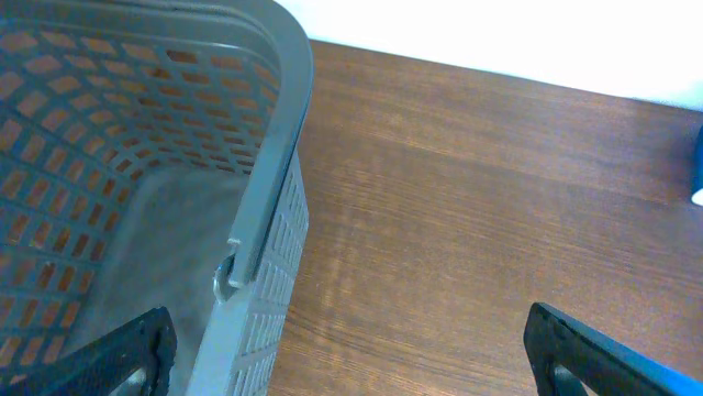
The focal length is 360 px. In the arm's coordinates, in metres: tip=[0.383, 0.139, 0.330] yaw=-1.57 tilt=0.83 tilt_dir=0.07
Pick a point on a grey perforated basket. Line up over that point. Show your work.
Grey perforated basket: pixel (155, 88)
Going straight down, the gripper lands at: (373, 336)
Error right in the image ≈ -0.189 m
Error up in the image ≈ 0.202 m
Image right, in the arm's axes = (cos(yaw), sin(yaw)) = (cos(-1.57), sin(-1.57)) = (0.001, -1.000)
Image up, in the arm's axes = (-sin(yaw), cos(yaw)) = (1.000, 0.001)
Move = error right × image right + error up × image up = -0.189 × (0.001, -1.000) + 0.202 × (1.000, 0.001) = (0.202, 0.189) m
Target = tip + move = (0.383, 0.139) + (0.202, 0.189) = (0.585, 0.328) m
Distance to move = √(0.202² + 0.189²) = 0.277 m
Lined up before moving (within 0.02 m)? 0.277 ≥ 0.02, so no
